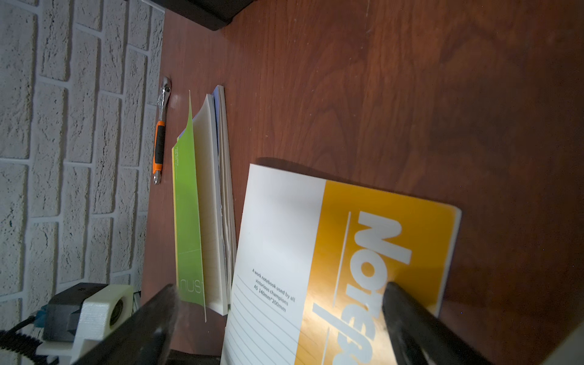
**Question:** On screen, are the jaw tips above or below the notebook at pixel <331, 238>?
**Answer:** In the frame, the jaw tips are below the notebook at pixel <331, 238>.

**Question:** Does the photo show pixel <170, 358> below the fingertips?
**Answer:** Yes.

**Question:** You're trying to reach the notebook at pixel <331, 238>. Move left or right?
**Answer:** That's right.

